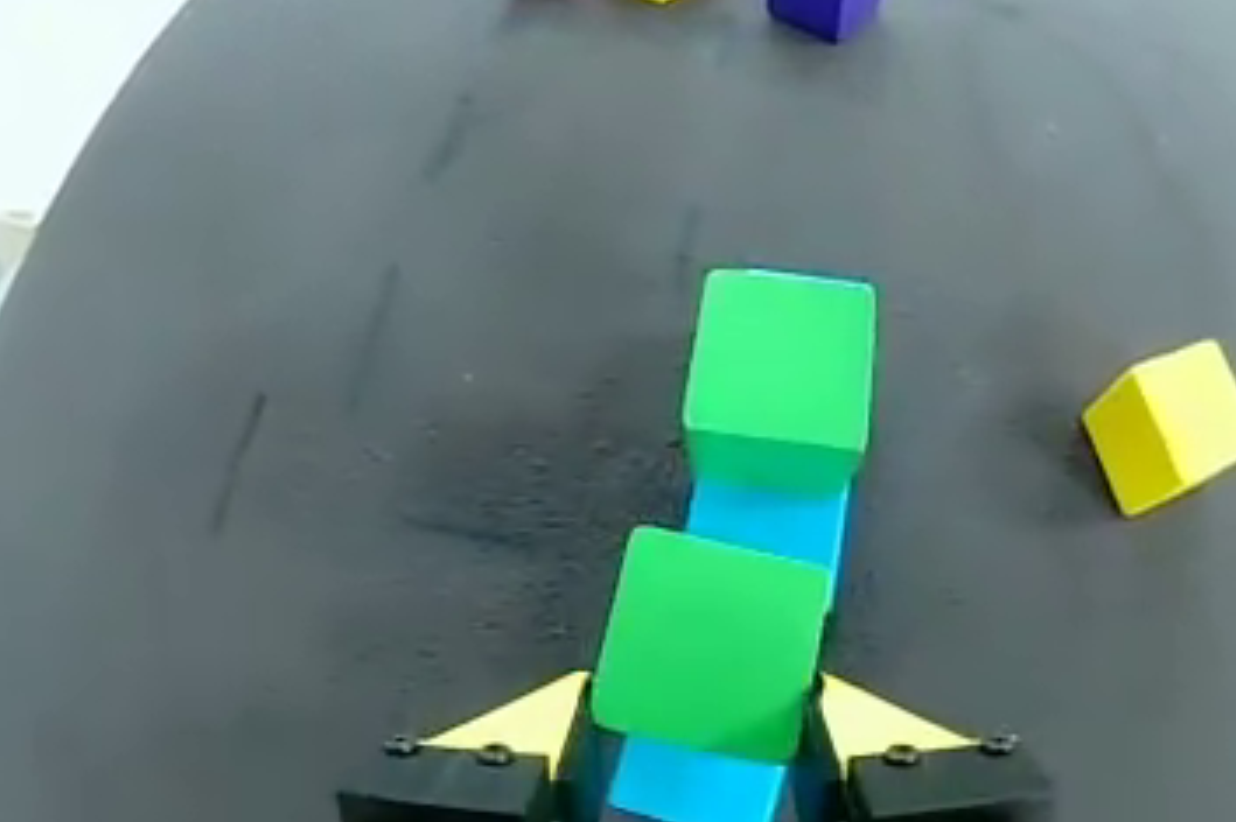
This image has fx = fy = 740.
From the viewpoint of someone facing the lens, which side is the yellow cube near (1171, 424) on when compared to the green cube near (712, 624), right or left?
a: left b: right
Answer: a
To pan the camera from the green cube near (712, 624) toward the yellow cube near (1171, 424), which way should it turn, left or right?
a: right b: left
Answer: a
